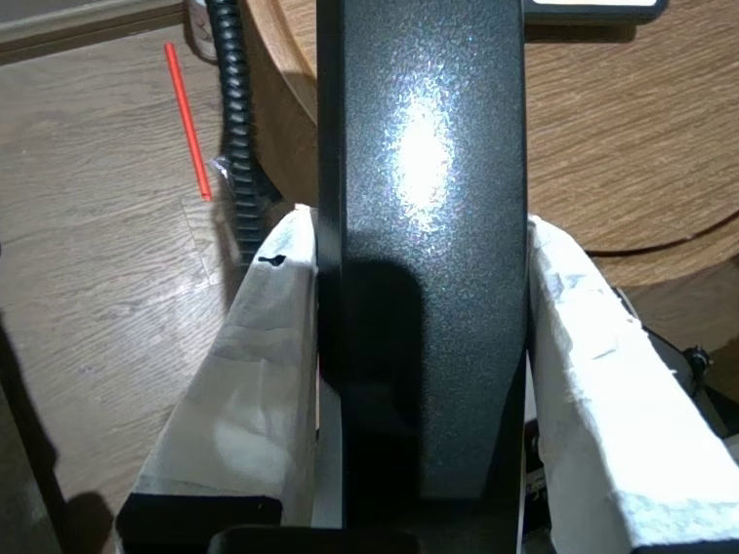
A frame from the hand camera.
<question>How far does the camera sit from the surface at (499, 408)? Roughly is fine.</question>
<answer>4 inches</answer>
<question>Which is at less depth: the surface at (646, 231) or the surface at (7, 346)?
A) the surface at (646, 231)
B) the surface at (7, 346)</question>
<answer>A) the surface at (646, 231)</answer>
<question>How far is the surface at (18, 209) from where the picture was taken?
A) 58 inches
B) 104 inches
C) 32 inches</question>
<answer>C) 32 inches</answer>
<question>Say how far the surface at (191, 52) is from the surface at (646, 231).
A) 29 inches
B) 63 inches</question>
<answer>A) 29 inches</answer>
